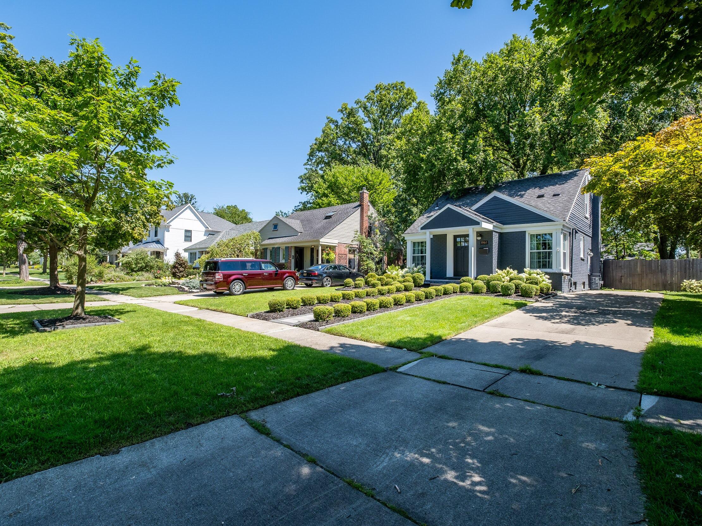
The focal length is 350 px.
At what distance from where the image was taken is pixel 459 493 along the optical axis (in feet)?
8.46

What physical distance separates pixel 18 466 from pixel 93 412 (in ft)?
2.81

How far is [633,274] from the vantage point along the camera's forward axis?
69.6ft

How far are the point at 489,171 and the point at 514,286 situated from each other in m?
10.0

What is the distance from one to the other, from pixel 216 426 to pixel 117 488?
1051 millimetres

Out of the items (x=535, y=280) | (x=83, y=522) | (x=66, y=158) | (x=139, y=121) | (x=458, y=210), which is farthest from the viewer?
(x=458, y=210)

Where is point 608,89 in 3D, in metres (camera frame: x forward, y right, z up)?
(5.08, 3.61, 2.46)

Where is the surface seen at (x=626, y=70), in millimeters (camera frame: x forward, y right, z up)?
(4749, 3610, 2540)

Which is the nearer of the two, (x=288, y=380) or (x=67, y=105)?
(x=288, y=380)

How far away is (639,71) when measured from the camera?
4.83 metres

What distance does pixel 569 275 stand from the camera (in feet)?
58.7

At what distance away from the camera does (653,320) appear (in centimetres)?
952

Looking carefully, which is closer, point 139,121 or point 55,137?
point 55,137

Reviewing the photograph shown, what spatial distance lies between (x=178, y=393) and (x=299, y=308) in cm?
731

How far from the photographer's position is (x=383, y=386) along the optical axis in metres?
4.79

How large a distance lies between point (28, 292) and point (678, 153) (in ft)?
84.4

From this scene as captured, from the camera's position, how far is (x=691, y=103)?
2278 cm

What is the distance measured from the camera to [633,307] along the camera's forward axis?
39.5 feet

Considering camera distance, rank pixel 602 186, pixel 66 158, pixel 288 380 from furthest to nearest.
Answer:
pixel 602 186, pixel 66 158, pixel 288 380

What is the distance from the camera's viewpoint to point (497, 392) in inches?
180

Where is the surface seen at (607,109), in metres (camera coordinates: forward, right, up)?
(24.27, 17.24, 10.37)

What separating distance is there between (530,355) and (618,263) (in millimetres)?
20362

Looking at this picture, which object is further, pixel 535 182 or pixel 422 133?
pixel 422 133
